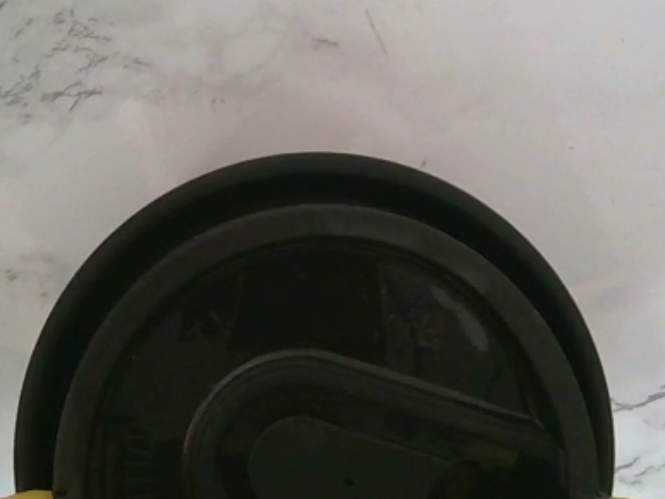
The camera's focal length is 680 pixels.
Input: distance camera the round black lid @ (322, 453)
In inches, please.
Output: Approximately 3.5 inches
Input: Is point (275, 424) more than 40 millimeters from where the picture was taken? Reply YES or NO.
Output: YES
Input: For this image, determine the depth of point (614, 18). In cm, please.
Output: Approximately 15.0 centimeters
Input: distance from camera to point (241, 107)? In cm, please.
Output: Approximately 15.2 centimeters
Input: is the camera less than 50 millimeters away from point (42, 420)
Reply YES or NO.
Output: NO
